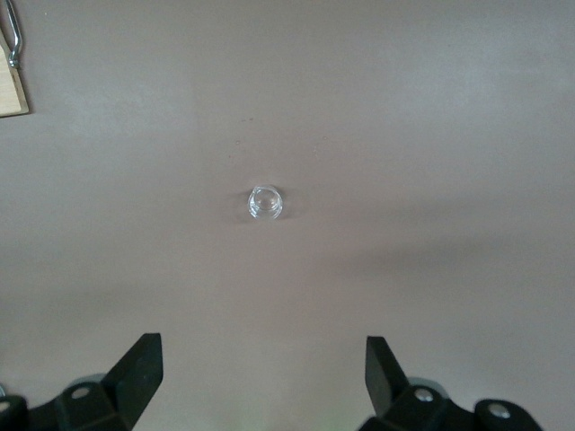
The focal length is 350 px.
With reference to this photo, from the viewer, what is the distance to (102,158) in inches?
20.52

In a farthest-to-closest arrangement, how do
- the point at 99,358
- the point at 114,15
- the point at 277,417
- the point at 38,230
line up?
1. the point at 277,417
2. the point at 99,358
3. the point at 38,230
4. the point at 114,15

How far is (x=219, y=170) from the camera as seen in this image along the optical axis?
1.749ft

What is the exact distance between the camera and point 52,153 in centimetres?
51.6

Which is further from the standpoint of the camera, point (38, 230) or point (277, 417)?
point (277, 417)

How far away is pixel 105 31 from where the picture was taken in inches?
19.07

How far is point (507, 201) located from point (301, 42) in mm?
414

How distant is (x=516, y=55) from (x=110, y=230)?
0.68 metres

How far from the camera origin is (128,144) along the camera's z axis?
518 mm

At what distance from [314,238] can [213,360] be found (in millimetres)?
279

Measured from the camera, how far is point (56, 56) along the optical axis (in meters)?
0.49

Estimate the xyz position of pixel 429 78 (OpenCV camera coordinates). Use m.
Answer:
(0.210, -0.208, 0.519)

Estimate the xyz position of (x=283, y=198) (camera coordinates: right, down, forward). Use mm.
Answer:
(-10, -28, 547)

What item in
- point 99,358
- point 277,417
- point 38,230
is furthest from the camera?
point 277,417

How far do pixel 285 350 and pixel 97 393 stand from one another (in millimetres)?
532

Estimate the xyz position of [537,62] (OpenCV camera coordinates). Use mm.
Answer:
(375, -234, 522)

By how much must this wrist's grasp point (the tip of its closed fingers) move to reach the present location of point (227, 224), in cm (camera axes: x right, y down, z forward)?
(-8.8, -4.7, 38.8)

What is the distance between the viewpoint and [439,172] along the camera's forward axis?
0.55 meters

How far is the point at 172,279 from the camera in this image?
1.863 feet

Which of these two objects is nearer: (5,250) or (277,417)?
(5,250)

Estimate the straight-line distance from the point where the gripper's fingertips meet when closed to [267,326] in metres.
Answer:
0.45

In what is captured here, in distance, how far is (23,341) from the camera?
57.9 centimetres

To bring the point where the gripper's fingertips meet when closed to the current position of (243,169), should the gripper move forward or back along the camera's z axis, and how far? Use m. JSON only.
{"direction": "forward", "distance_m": 0.371}

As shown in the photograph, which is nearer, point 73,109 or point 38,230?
point 73,109

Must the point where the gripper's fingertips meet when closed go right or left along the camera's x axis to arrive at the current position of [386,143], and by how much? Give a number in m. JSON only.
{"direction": "right", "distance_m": 0.160}

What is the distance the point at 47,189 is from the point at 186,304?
279 mm

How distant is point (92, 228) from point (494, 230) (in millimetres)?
652
